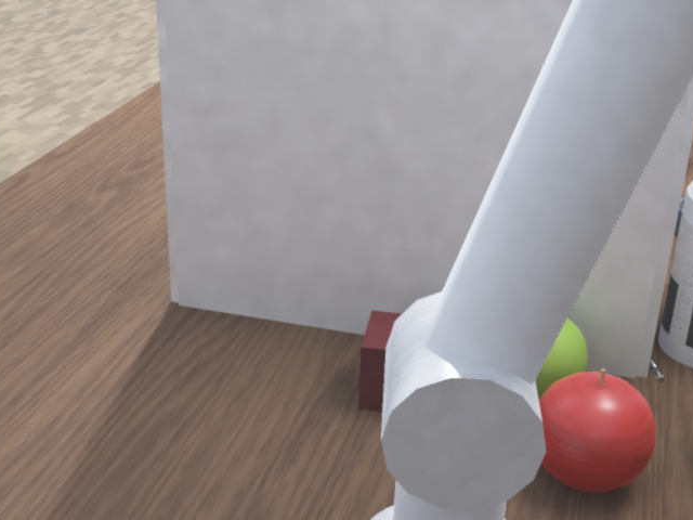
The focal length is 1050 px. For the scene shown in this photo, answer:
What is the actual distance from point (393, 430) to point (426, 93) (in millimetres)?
301

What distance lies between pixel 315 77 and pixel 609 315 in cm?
25.8

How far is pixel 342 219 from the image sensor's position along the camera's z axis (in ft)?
2.443

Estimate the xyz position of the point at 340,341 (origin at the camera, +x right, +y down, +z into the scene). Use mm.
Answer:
(-4, 60, 772)

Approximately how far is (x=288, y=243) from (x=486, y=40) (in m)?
0.208

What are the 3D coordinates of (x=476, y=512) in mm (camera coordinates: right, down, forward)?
(60, 117, 485)

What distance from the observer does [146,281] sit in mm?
847

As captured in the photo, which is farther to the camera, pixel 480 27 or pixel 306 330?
pixel 306 330

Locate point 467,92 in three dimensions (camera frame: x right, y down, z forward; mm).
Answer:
(78, -108, 681)

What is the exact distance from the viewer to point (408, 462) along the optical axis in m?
0.458

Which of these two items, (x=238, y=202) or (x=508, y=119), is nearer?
(x=508, y=119)

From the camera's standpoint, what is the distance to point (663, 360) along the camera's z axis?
0.763m

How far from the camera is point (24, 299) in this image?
81.4 cm

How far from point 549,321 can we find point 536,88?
3.79 inches

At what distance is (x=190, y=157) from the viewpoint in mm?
754

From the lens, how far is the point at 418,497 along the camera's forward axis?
1.530ft

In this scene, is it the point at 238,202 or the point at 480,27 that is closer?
the point at 480,27

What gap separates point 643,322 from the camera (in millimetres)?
720

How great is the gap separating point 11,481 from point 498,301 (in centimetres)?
34.0

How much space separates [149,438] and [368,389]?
14.3 cm

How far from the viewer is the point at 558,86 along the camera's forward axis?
403 mm
